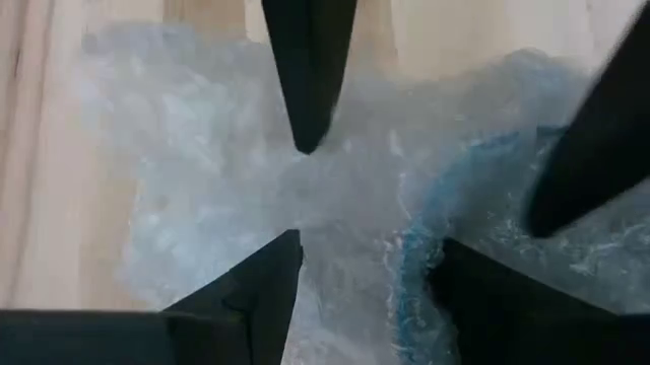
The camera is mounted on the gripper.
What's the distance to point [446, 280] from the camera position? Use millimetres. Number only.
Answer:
84
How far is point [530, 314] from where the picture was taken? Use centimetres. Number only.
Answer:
5.6
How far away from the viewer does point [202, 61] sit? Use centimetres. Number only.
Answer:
17.9
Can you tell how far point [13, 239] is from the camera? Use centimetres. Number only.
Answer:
15.3
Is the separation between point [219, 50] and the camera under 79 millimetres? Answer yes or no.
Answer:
no
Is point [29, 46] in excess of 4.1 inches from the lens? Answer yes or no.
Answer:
yes
